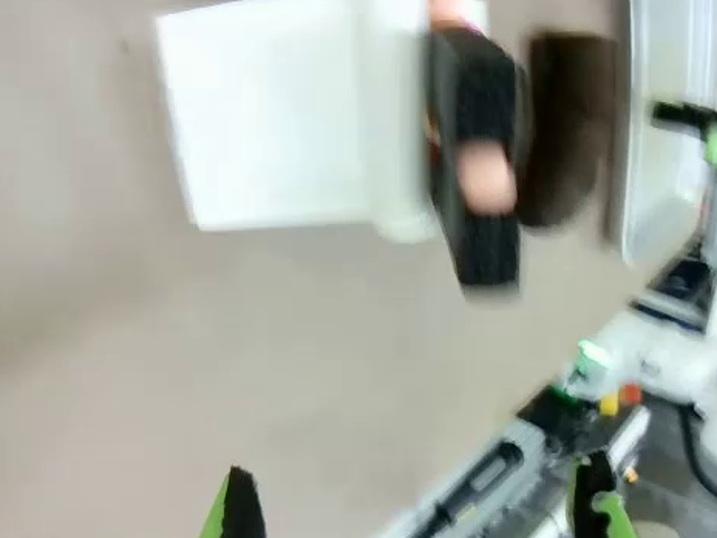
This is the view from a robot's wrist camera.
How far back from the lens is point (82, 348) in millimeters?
239

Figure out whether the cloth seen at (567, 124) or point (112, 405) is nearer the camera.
point (112, 405)

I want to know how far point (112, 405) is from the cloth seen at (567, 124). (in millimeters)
359

